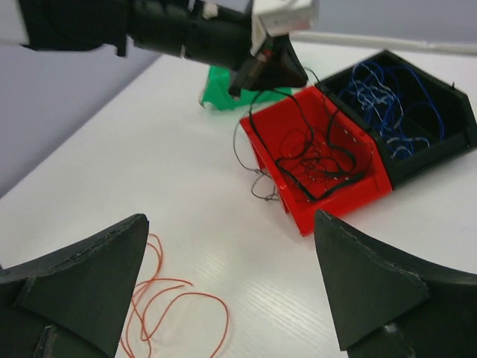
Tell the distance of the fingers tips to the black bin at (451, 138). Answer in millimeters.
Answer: 329 millimetres.
